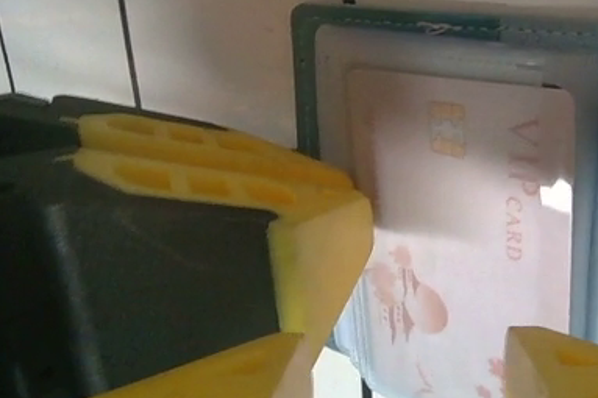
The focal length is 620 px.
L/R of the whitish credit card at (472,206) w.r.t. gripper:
right
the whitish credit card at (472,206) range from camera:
13 cm
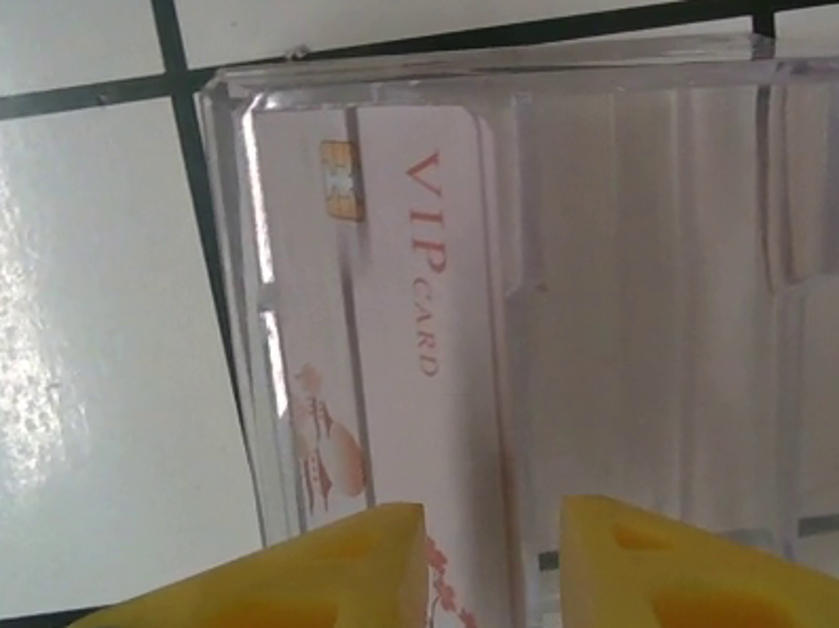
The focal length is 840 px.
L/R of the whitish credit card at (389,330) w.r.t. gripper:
left
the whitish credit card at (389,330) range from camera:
12 cm
